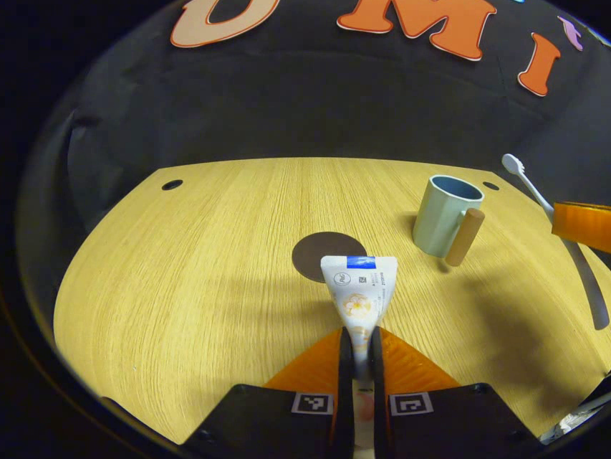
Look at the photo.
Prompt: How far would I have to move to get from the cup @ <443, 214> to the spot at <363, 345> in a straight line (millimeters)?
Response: 209

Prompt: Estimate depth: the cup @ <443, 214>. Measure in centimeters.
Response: 23.8

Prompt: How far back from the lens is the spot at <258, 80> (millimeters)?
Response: 433

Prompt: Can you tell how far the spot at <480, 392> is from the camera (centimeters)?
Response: 4.2

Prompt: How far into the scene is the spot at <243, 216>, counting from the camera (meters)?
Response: 0.379

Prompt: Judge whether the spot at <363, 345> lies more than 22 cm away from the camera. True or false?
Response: false

